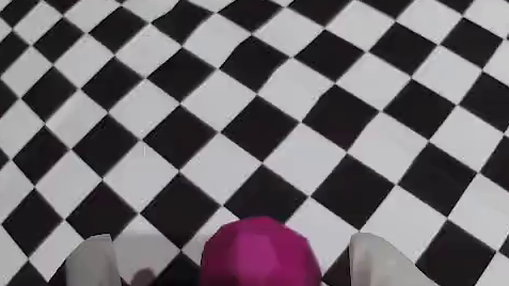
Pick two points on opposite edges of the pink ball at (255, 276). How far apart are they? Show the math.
Actual size: about 3.2 cm
Endpoints: (201, 276), (319, 276)
Size in pixels = 319 - 201 = 118 px
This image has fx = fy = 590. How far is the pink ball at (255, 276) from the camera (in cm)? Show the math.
Distance = focal length * actual size / size in pixels = 590 * 3.2 / 118 = 16.0 cm
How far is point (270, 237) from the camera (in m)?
0.153
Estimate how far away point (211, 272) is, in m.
0.152
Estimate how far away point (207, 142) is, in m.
0.204
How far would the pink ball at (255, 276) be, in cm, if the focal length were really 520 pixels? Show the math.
Distance = focal length * actual size / size in pixels = 520 * 3.2 / 118 = 14.1 cm
